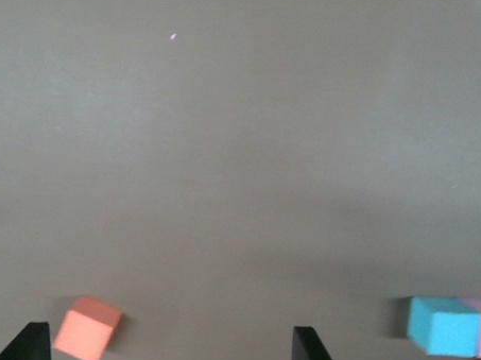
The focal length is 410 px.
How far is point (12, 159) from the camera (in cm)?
59.3
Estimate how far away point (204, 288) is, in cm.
60.1
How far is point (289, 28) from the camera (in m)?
0.559
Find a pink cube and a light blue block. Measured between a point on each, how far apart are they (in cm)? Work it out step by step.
Pink cube: at (89, 325), depth ≈ 55.4 cm
Light blue block: at (443, 326), depth ≈ 53.2 cm
Difference in the image plane ≈ 46.6 cm
Depth difference = 55.4 - 53.2 = 2.2 cm
Straight-line distance = √(difference in the image plane² + depth difference²) = √(46.6² + 2.2²) = 46.7 cm
